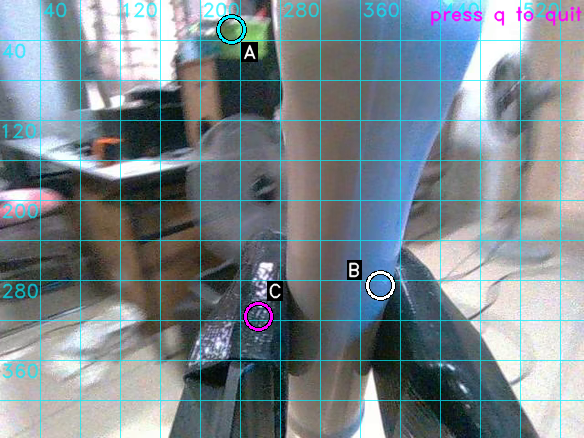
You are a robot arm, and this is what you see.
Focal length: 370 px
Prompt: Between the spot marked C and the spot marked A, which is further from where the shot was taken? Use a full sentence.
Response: Of the spot marked A and the spot marked C, the more distant from the viewpoint is the spot marked A.

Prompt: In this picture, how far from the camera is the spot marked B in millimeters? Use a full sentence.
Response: From the viewpoint of this photo, the spot marked B is 63 mm away.

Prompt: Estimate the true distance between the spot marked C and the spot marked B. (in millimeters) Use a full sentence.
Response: A string stretched from the spot marked C to the spot marked B would measure 21 mm.

